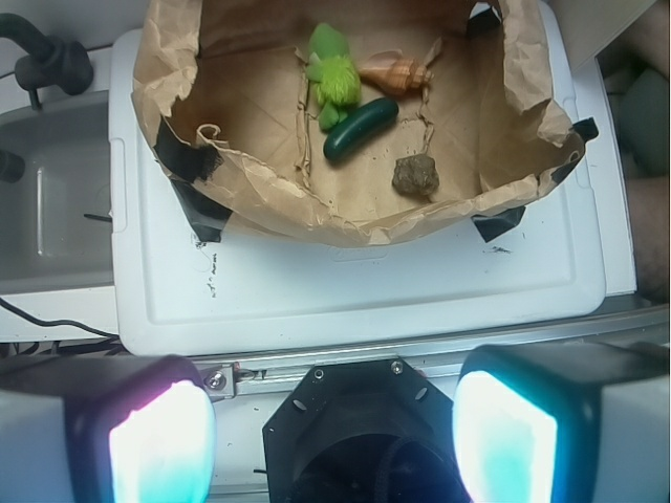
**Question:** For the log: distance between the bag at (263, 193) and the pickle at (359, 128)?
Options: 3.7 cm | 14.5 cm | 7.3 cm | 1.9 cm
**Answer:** 14.5 cm

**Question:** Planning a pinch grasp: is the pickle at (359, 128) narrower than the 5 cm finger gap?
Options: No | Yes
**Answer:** Yes

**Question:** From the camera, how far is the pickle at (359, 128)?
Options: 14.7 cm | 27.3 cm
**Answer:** 27.3 cm

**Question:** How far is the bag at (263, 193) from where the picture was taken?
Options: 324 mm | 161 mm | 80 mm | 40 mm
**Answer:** 161 mm

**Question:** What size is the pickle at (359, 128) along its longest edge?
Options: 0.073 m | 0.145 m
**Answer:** 0.073 m

